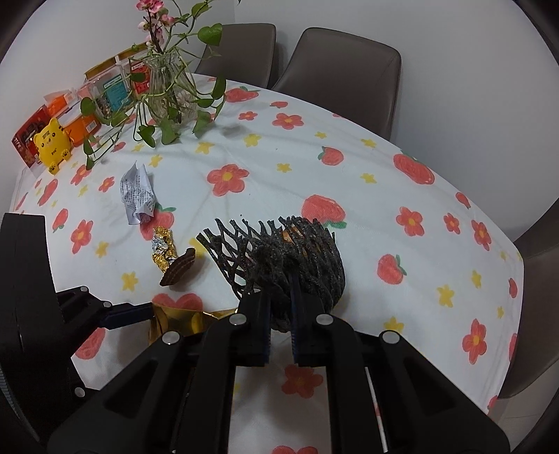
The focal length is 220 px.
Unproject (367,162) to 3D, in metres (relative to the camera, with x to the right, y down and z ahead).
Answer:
(0.128, -0.090, 0.287)

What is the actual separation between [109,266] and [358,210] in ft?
1.006

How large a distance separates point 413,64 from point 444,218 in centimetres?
64.2

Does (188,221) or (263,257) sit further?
(188,221)

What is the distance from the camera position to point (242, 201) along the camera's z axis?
245mm

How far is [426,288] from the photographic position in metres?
0.188

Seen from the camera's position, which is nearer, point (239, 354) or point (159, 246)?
point (239, 354)

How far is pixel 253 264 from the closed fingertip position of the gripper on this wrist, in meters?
0.021

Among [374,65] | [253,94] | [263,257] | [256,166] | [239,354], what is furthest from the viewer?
[374,65]

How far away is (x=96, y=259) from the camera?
198 millimetres

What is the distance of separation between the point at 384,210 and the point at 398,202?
30 millimetres

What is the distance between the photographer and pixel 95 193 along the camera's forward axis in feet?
0.842

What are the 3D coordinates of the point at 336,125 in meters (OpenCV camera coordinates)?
(0.101, -0.174, 0.339)

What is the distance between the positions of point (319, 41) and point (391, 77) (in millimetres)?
291

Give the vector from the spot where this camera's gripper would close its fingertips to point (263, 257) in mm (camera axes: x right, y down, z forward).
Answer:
(-11, -16, 1)

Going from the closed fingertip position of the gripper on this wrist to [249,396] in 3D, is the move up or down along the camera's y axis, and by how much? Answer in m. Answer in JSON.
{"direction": "down", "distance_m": 0.109}

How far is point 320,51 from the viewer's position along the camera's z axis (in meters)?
0.586

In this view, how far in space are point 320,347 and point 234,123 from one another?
0.358 m

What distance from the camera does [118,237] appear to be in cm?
21.6

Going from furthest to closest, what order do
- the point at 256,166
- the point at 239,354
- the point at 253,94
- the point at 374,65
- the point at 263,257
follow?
the point at 374,65, the point at 253,94, the point at 256,166, the point at 263,257, the point at 239,354

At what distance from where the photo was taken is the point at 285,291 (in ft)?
0.397

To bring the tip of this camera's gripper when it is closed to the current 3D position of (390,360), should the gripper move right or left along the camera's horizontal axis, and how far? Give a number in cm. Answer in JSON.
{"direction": "right", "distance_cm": 3.6}

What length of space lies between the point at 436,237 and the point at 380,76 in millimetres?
636

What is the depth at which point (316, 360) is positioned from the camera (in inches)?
2.60

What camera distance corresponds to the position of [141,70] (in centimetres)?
37.3

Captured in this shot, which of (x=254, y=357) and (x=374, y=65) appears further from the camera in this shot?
(x=374, y=65)

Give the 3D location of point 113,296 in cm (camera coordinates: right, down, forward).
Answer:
(-18.3, 7.9, 17.6)
